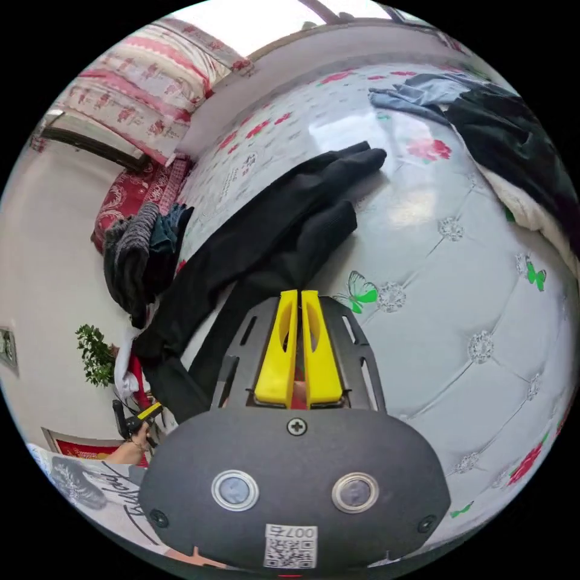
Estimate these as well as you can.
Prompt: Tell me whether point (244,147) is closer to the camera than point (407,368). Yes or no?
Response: no

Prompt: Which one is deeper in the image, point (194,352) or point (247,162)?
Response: point (247,162)

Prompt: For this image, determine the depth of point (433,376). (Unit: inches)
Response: around 5.4 inches

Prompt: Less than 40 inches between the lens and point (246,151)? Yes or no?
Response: yes

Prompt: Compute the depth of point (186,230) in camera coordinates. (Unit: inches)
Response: around 26.4 inches

